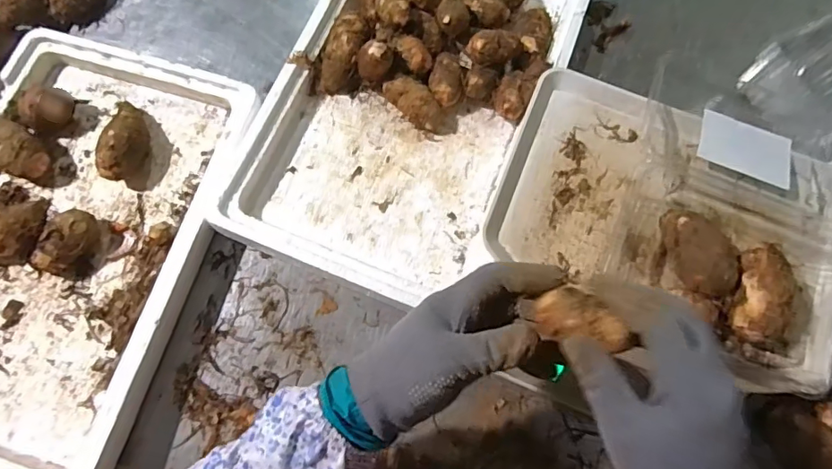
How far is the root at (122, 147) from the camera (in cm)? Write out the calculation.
Opposite edges: (126, 101), (126, 183)
Physical size ~ 9.0 cm
Apparent size = 183 - 101 = 82 px
Focal length ~ 510 px
Distance = focal length * physical size / apparent size = 510 * 9.0 / 82 = 56.0 cm
